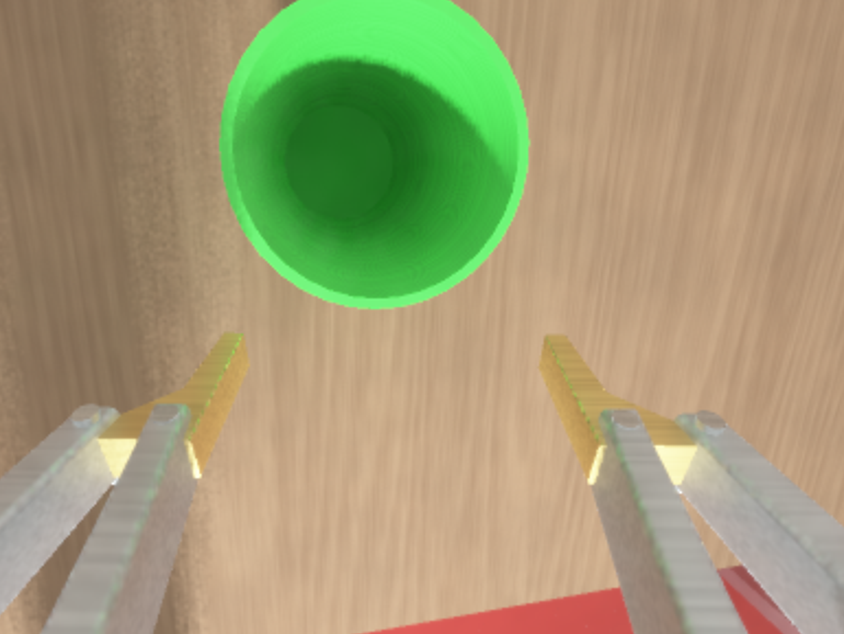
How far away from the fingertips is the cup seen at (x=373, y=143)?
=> Close to 13.3 centimetres.
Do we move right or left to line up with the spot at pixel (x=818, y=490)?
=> From what I can see, right.
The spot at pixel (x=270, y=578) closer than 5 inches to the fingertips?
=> No
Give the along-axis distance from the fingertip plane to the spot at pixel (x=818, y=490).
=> 14.5 centimetres forward.
